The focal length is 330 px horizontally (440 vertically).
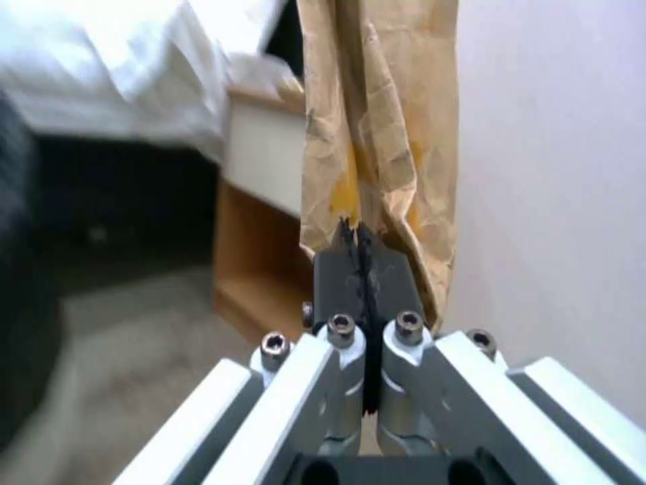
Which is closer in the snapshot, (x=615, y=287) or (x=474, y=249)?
(x=615, y=287)

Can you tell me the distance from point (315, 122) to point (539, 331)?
815 mm

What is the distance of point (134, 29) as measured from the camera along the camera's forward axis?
0.59 meters

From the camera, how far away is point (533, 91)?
2.473ft

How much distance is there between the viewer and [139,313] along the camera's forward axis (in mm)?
838

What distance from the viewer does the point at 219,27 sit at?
875 mm

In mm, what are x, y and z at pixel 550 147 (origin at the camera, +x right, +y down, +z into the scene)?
(508, -162, 737)

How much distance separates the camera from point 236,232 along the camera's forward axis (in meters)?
0.85

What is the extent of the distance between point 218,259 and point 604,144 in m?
0.88

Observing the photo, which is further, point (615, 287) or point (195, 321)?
point (195, 321)

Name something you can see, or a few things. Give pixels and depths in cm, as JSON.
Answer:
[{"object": "brown paper bag", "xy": [380, 122], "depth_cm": 14.7}]

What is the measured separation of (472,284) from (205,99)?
717mm

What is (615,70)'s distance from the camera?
26.26 inches

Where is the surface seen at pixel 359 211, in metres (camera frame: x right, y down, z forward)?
(0.016, -0.011, 0.152)

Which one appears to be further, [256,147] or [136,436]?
[256,147]

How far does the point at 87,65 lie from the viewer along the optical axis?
573 mm

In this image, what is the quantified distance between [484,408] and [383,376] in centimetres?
3.5

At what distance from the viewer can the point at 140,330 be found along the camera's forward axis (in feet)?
2.57
